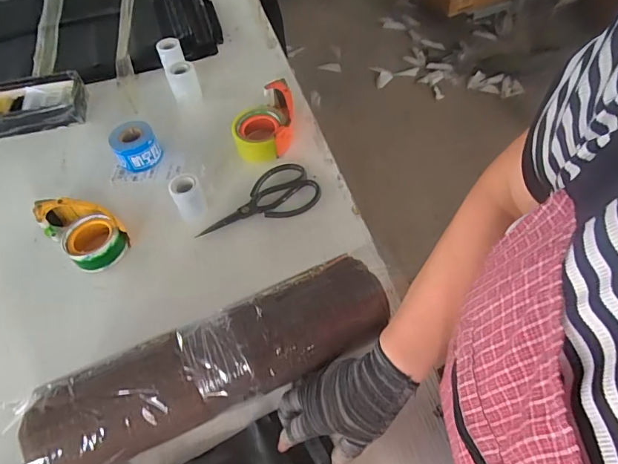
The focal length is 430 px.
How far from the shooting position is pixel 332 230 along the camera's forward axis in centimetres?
69.3

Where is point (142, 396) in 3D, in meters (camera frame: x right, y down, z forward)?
(-0.172, 0.170, 0.447)

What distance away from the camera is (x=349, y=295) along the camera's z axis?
50.4 centimetres

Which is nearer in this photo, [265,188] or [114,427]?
[114,427]

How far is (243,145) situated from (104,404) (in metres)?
0.47

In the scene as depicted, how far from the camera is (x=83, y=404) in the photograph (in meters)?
0.43

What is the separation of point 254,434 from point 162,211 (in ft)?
1.31

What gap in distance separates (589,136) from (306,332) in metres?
0.34

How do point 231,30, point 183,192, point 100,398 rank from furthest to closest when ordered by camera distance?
point 231,30 → point 183,192 → point 100,398

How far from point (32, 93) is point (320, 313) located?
0.83 metres

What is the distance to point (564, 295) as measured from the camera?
23.2cm

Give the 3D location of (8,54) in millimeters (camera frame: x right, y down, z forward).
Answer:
(-704, -415, 1010)

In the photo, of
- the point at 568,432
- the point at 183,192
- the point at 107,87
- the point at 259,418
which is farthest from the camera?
the point at 107,87

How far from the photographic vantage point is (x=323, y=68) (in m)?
2.52

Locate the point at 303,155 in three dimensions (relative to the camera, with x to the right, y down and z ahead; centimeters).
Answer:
(-1.1, -13.8, 77.9)

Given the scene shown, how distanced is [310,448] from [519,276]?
13.86 inches

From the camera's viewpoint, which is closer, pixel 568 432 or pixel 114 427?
pixel 568 432

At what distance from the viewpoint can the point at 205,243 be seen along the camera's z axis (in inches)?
26.79

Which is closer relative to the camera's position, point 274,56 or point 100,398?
point 100,398

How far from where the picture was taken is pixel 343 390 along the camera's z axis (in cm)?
44.3

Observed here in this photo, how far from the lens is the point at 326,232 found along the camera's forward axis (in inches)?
27.22

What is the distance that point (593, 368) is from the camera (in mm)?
214

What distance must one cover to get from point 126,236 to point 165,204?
9.8cm
